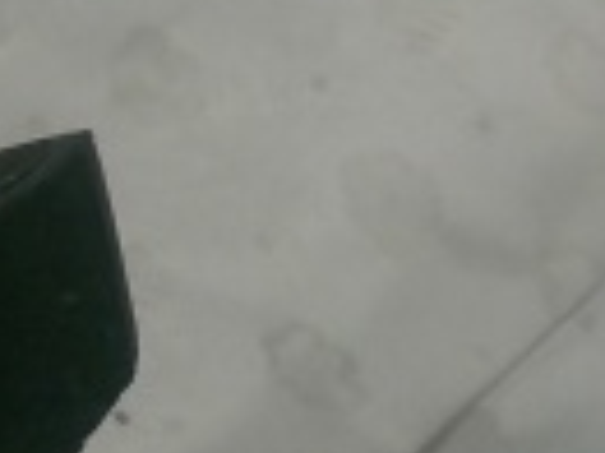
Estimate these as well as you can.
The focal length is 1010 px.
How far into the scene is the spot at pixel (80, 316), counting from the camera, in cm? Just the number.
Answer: 8.7
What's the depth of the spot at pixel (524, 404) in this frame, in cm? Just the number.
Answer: 14.5
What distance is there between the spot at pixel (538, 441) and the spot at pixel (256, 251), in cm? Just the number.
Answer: 5.1
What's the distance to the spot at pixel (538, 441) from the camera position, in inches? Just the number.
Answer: 5.6
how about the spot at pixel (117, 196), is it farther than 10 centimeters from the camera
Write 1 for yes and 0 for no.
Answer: 1
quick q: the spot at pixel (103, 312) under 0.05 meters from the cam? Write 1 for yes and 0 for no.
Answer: 0
